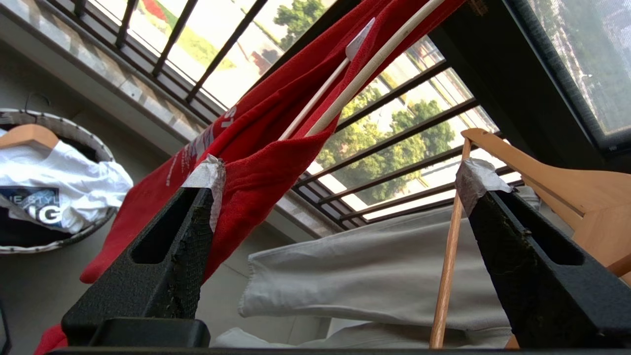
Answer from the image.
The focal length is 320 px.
Input: camera to the point at column 310, row 233 distance pls
Use a full sentence.
Output: The scene depth at the point at column 310, row 233 is 1357 millimetres.
Input: I want to know how far the point at column 93, row 249 is from the camera. Use a full sentence.
Output: Looking through the camera, the point at column 93, row 249 is about 1034 millimetres away.
Input: how far away is the point at column 8, row 212 from the camera in this shot
Use a full sentence.
Output: The point at column 8, row 212 sits 755 millimetres from the camera.
Input: From this vantage point, how far off is the point at column 98, row 151? Use a full sentence.
Output: From the lens, the point at column 98, row 151 is about 902 millimetres away.
Input: Measure how far the point at column 8, row 212 and the point at column 93, row 249 are from each other. Use a full sentence.
Output: The distance of the point at column 8, row 212 from the point at column 93, row 249 is about 318 millimetres.
Input: The point at column 98, row 151 to the point at column 310, row 233, how far? Use a full sentence.
Output: As the crow flies, the point at column 98, row 151 to the point at column 310, row 233 is 816 millimetres.
